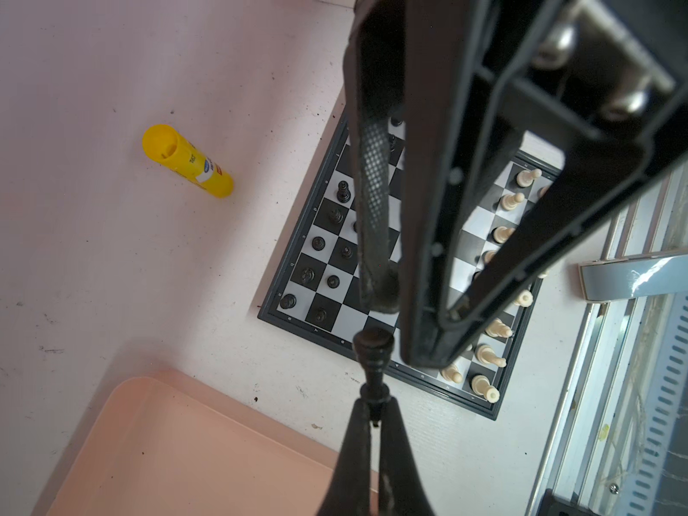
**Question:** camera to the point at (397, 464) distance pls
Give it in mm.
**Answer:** Its depth is about 67 mm.

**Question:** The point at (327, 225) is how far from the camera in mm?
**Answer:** 283 mm, roughly.

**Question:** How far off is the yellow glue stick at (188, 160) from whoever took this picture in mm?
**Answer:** Roughly 226 mm.

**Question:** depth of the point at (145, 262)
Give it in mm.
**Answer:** 305 mm from the camera.

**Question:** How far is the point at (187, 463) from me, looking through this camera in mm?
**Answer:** 293 mm, roughly.

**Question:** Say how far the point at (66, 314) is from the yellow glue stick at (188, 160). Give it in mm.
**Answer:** Approximately 206 mm.

